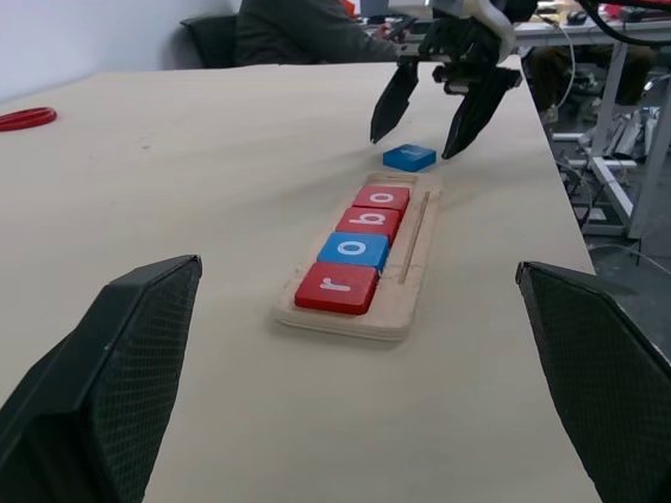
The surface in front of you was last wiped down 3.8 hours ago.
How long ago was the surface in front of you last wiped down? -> 3.8 hours ago
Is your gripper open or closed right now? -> My gripper is open.
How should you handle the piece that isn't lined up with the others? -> Grip it gently by its opposite sides and keep it level, taking care not to hit the other gripper above it.
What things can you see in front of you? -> Letter tiles, a wooden tray, a table, another robot gripper, a red loop, people
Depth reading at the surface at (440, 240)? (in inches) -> 10.2 inches.
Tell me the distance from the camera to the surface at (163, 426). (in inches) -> 3.2 inches.
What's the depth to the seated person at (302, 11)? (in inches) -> 38.9 inches.
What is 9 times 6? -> 54
